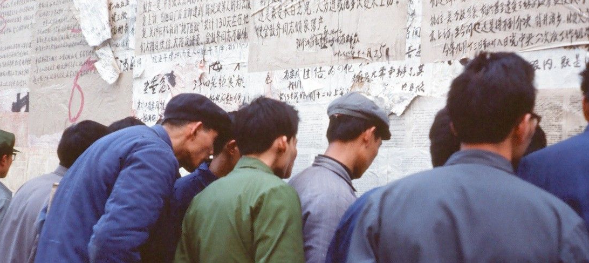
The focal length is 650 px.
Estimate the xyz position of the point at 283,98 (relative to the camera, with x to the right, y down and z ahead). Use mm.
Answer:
(-60, -189, 3676)

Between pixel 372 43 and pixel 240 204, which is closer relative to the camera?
pixel 240 204

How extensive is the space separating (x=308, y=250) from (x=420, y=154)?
106 centimetres

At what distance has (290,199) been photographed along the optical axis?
2229 millimetres

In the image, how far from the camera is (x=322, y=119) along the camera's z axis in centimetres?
349

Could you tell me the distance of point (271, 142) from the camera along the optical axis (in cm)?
247

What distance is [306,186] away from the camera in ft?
7.78

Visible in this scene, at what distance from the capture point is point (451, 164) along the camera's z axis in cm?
157

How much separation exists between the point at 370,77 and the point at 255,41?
2.88ft

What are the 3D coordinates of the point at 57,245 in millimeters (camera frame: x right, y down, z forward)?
(-917, 440, 2512)

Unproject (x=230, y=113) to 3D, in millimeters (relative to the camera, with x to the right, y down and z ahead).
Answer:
(-324, -92, 3268)

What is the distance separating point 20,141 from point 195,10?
7.13 feet

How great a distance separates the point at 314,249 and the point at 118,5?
319 centimetres

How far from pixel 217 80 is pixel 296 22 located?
2.34 ft

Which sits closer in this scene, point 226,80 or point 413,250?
point 413,250

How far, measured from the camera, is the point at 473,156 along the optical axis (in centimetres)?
154

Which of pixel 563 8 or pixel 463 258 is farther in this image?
pixel 563 8

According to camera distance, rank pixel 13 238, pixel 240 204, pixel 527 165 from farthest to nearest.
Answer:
1. pixel 13 238
2. pixel 240 204
3. pixel 527 165

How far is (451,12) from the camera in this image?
304 cm

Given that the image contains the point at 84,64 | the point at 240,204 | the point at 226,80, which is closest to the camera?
the point at 240,204

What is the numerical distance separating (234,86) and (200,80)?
12.6 inches

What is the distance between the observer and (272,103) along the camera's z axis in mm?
2527

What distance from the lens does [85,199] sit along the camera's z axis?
250cm
